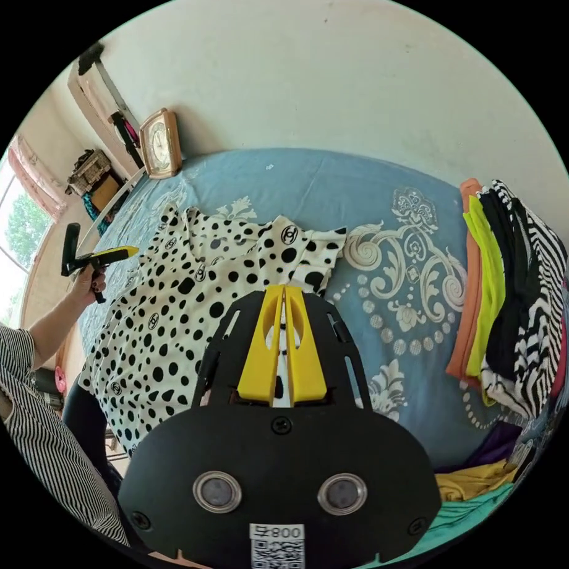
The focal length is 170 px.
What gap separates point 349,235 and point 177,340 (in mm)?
403

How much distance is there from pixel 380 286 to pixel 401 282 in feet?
0.14

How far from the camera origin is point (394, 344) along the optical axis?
0.735ft

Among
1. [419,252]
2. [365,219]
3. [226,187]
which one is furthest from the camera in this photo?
[226,187]

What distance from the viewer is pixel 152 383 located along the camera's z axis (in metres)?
0.27

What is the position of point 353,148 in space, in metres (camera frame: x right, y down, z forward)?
(0.225, -0.444, 0.442)

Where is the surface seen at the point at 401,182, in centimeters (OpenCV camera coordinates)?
(31.4, -27.7, 36.1)

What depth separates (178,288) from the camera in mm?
350

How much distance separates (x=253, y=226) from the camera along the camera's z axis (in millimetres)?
374

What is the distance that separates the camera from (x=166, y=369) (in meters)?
0.28

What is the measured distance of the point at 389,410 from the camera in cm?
18.1

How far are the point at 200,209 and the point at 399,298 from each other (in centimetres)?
57.2

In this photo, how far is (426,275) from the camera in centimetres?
25.5

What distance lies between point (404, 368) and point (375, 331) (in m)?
0.07

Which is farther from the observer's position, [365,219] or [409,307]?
[365,219]

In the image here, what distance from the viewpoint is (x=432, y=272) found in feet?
0.83

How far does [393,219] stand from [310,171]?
0.27 m

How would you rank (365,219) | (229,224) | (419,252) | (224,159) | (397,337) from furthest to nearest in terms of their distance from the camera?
(224,159)
(229,224)
(365,219)
(419,252)
(397,337)

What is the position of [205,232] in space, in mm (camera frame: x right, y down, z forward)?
(-207, -138, 419)

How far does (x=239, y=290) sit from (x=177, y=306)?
0.15m

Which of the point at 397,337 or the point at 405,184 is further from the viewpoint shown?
the point at 405,184

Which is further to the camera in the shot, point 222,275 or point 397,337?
point 222,275

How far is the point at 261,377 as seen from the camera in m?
0.06
